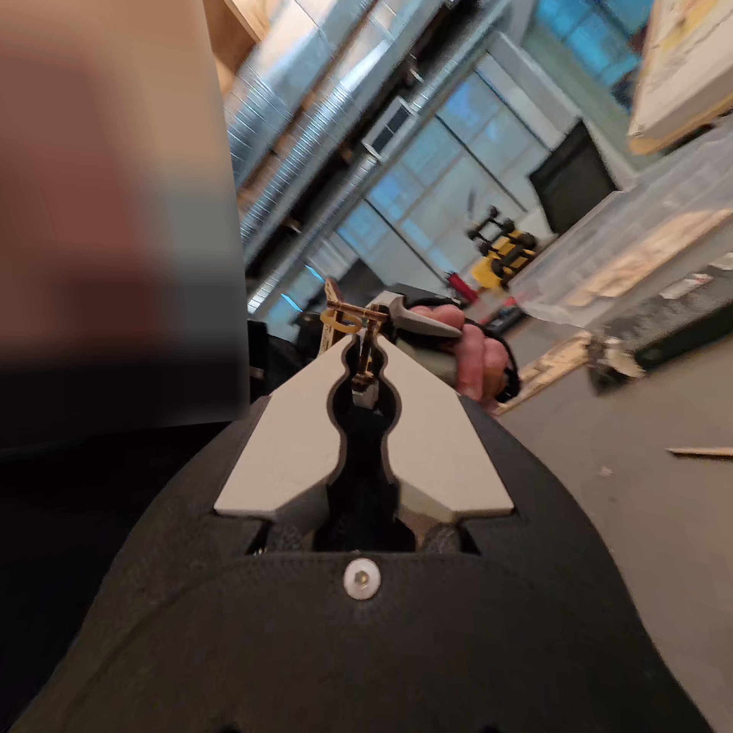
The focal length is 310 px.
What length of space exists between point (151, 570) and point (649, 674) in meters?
0.078

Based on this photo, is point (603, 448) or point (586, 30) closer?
point (603, 448)

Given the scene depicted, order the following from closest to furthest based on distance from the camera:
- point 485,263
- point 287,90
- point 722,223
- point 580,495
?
point 580,495
point 722,223
point 485,263
point 287,90

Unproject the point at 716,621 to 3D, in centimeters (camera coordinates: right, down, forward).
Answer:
(16.3, 11.8, 14.3)

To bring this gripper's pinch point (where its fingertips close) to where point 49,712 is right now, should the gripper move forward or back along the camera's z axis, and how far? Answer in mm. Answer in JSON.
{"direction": "back", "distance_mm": 113}

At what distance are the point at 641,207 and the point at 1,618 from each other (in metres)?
0.715

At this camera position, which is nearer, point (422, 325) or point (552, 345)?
point (422, 325)

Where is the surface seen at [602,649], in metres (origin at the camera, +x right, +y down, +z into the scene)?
(0.033, 0.039, 0.043)

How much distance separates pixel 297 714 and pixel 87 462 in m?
0.275

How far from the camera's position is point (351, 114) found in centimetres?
308.8

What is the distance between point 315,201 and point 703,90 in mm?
5304

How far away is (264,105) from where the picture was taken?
241.6cm

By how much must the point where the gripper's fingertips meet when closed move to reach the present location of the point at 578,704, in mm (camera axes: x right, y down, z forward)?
(26, 57, -114)

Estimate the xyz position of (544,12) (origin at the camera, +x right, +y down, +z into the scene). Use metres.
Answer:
(2.371, -4.730, 4.104)

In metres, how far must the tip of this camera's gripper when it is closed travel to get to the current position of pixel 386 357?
0.040

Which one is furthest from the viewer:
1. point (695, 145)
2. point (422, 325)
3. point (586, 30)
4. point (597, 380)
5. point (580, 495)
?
point (586, 30)

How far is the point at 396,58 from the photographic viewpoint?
9.626 feet

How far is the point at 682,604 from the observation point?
15.5cm

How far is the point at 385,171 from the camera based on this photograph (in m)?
4.964

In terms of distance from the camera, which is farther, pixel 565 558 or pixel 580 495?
pixel 580 495

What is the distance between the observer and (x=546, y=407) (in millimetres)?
385

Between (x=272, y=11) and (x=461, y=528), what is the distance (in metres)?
3.965

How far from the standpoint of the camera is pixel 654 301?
0.333 m

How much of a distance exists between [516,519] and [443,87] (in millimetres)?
5462

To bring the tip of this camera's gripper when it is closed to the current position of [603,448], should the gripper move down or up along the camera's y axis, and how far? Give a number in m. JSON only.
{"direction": "down", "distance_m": 0.087}

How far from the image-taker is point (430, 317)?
0.208m

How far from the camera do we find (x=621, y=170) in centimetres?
408.2
